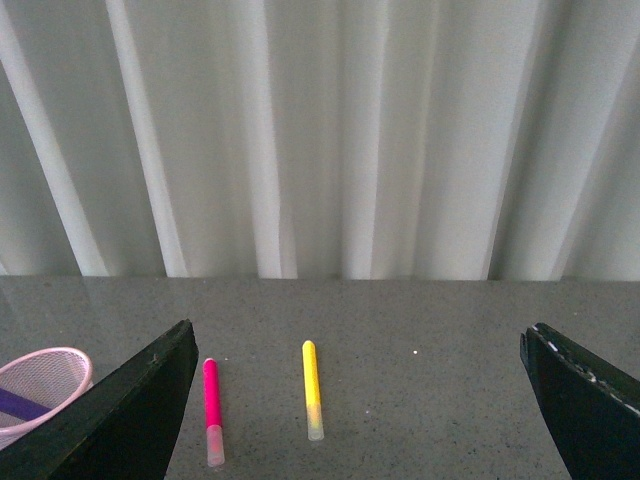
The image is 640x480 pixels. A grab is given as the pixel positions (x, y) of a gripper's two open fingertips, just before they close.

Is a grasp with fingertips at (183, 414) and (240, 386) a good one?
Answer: Yes

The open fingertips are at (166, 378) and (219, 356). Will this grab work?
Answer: No

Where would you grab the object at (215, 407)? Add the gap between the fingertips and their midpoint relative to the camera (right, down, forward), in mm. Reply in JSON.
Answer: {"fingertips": [[196, 403], [229, 396]], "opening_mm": 36, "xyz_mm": [-120, 173, 441]}

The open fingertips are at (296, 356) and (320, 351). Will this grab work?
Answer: Yes

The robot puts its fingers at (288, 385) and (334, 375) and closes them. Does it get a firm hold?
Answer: Yes

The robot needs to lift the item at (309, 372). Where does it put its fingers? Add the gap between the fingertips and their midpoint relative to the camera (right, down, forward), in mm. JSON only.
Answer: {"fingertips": [[295, 381], [326, 378]], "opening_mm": 36, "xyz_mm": [-11, 158, 464]}

